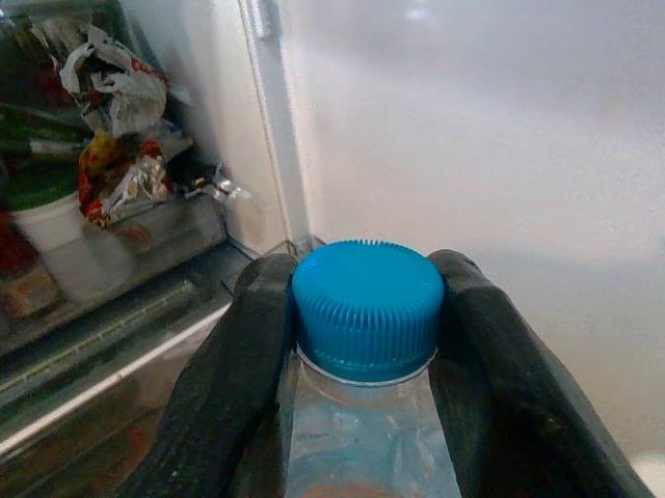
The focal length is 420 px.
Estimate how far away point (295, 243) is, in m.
0.46
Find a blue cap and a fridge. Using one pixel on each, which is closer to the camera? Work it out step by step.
Blue cap: at (368, 296), depth: about 7.4 cm
Fridge: at (488, 130), depth: about 22.3 cm
Depths: 7.4 < 22.3
Closer: blue cap
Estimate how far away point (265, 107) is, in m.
0.38
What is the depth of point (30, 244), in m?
0.49
